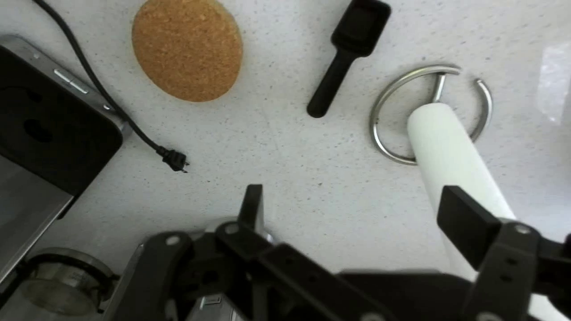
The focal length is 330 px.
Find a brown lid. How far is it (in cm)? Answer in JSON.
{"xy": [187, 41], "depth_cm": 33.4}
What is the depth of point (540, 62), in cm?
34.3
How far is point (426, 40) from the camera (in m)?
0.342
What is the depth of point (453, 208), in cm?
14.7
